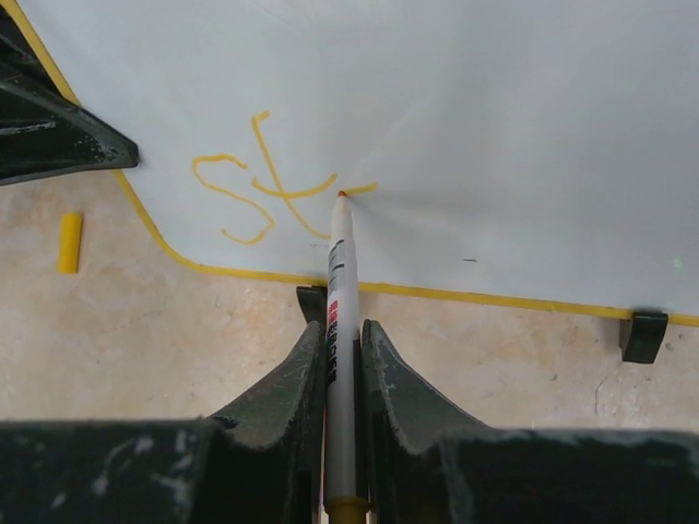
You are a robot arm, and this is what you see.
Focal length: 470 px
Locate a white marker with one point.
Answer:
(340, 273)
